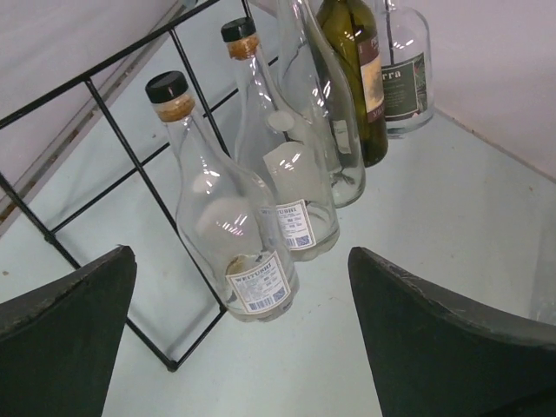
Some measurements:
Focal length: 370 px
If this photo were mirrored by mistake, on which side of the round cap located at (166, 87) would the green bottle located at (353, 29) appear, left or right?
left
If someone said the camera shows the green bottle located at (353, 29) on the gripper's right, would you agree or disagree?
agree
If this photo were mirrored horizontally, on which side of the round cap located at (166, 87) would the gripper appear, right or left?
left
